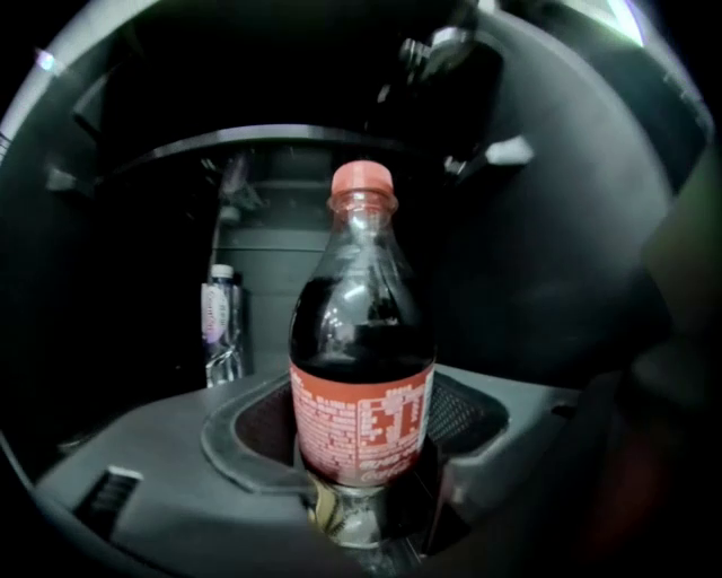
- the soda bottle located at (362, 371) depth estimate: 6 cm
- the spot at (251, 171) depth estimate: 24 cm
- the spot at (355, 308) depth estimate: 6 cm
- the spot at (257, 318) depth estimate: 26 cm
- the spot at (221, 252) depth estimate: 24 cm
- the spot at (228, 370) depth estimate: 21 cm
